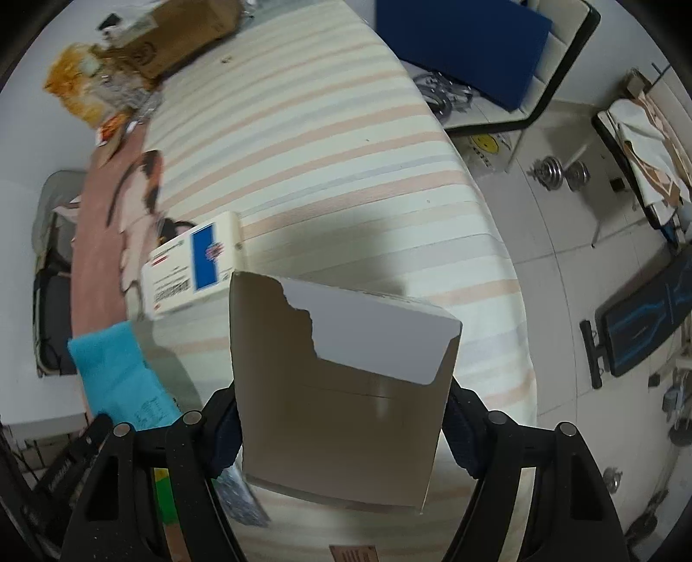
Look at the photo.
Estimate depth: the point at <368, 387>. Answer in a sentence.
Along the camera's viewing axis, the point at <368, 387> is 8.0 cm out.
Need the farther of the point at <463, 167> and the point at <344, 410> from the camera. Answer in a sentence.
Of the point at <463, 167> and the point at <344, 410>, the more remote from the camera is the point at <463, 167>.
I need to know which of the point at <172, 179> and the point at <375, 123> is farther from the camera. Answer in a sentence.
For the point at <172, 179> versus the point at <375, 123>, the deeper object is the point at <172, 179>.
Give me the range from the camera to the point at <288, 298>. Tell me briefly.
The point at <288, 298> sits 7.9 cm from the camera.
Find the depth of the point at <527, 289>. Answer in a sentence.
The point at <527, 289> lies at roughly 81.6 cm from the camera.
